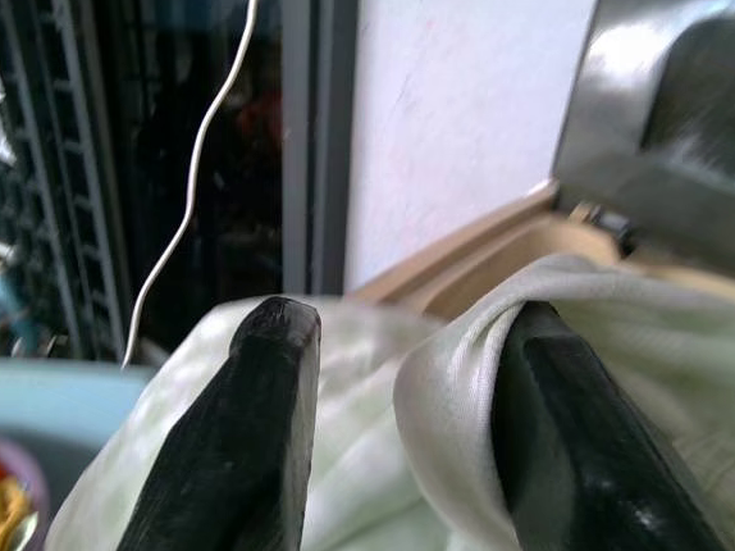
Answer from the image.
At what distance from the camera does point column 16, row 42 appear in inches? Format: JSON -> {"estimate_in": 46.6}
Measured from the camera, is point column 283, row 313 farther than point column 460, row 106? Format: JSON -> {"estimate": false}
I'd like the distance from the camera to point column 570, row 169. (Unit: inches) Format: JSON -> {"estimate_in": 16.1}
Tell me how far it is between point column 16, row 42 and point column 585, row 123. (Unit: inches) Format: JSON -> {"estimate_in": 51.5}
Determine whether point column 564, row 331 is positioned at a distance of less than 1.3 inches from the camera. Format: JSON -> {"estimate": false}
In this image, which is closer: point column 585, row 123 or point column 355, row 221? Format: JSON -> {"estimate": "point column 585, row 123"}
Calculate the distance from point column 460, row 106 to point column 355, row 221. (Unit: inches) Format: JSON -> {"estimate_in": 9.5}
